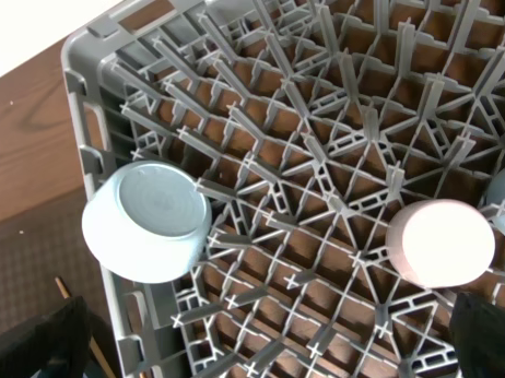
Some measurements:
1. With the gripper opened to 200 millimeters, will the small white bowl @ (147, 216) fit between the fingers? Yes or no?
yes
2. Tell me how far into the scene the grey rack @ (294, 333) sits, measured from the camera. A rough figure will do.
roughly 355 millimeters
3. Depth to the small white bowl @ (147, 216), please. A rough figure will do.
roughly 296 millimeters
